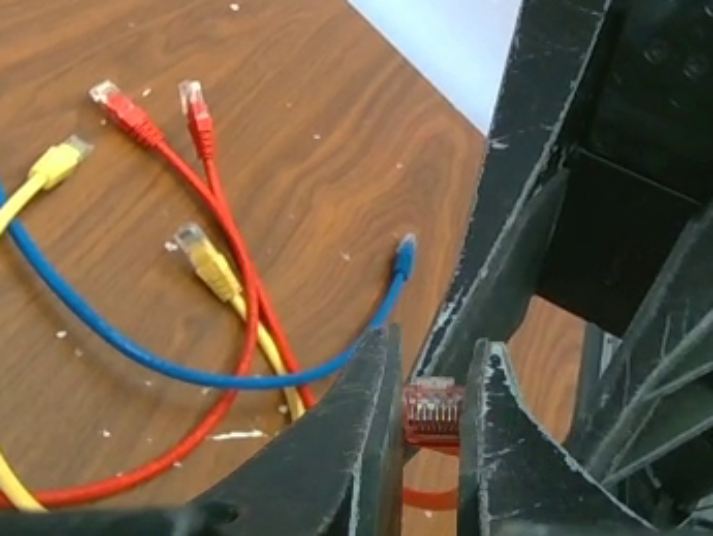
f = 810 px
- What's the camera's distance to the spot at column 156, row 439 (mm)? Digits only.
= 371
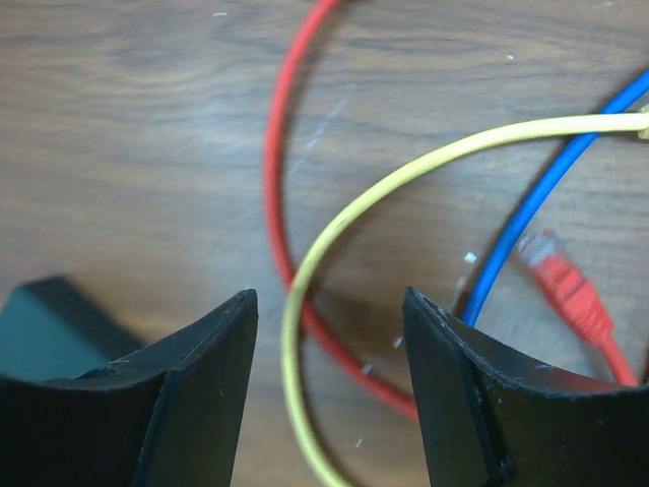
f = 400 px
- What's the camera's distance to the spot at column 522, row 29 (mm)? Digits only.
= 150
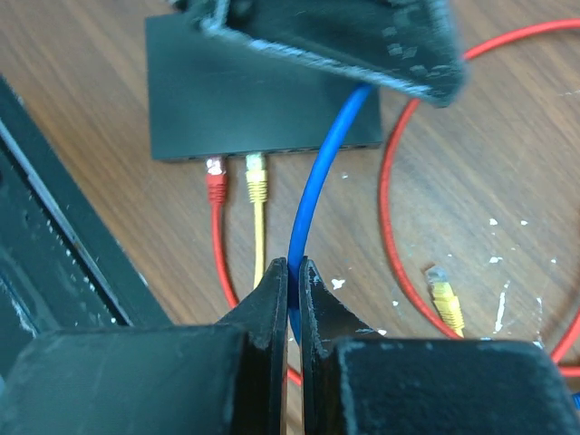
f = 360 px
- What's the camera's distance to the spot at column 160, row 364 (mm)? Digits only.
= 32
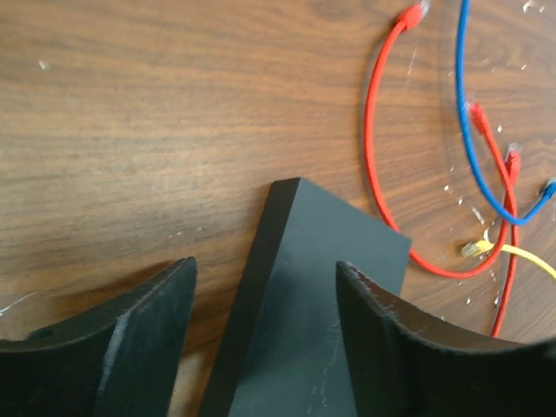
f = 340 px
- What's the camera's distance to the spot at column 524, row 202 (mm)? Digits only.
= 390
